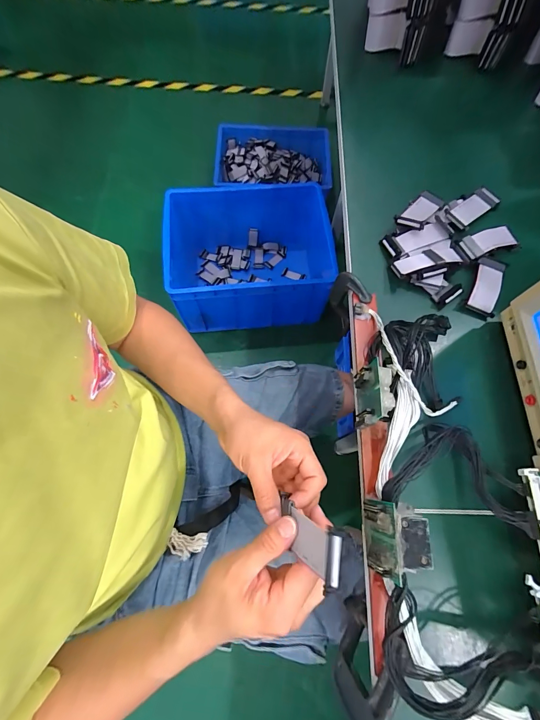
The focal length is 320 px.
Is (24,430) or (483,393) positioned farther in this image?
(483,393)

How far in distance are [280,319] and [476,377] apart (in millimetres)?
833

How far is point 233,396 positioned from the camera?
36.0cm

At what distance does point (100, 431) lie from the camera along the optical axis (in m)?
0.276

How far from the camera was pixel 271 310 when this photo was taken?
1139 millimetres

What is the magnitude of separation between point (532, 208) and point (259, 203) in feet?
3.235

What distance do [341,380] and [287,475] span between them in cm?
36.1

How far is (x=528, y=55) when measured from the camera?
61.1cm

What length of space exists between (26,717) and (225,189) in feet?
4.648

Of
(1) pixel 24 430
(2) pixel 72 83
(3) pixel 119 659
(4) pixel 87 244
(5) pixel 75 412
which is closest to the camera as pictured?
(1) pixel 24 430

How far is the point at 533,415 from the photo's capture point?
0.365 metres

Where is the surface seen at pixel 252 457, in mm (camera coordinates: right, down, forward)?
(-16, 93, 310)

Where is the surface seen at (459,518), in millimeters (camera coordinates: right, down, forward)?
(210, 176, 352)

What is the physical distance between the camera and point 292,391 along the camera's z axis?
1.988ft

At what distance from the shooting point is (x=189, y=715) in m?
0.858

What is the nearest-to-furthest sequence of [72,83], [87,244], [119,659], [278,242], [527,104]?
[119,659] < [87,244] < [527,104] < [278,242] < [72,83]

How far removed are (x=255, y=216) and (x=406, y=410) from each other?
1214 millimetres

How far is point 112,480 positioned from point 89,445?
0.164 ft

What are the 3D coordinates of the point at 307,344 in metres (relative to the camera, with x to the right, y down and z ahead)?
(0.145, -0.061, 1.219)

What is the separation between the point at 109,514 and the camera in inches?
11.71

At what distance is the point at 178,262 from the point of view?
1.374 m

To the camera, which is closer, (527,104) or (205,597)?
(205,597)
